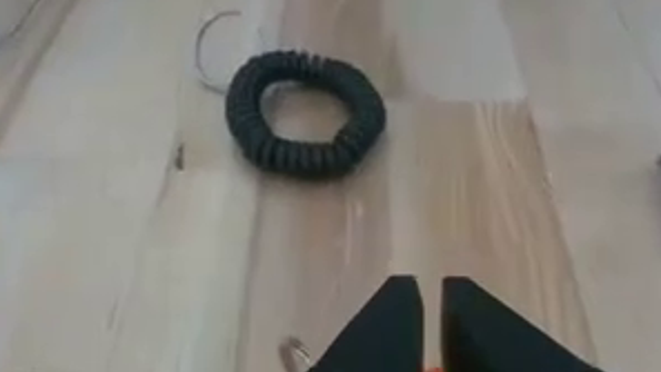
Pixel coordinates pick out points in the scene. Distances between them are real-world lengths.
Checking: how far is pixel (439, 268) from pixel (76, 346)?

0.083 m

Pixel (156, 228) closer than pixel (114, 87)?

yep

Pixel (361, 61) is how far from the camera?

0.238 m

From this vantage point, how far off is pixel (185, 90)?

0.227 m

Depth of pixel (439, 268) from the viewer?

0.172 m

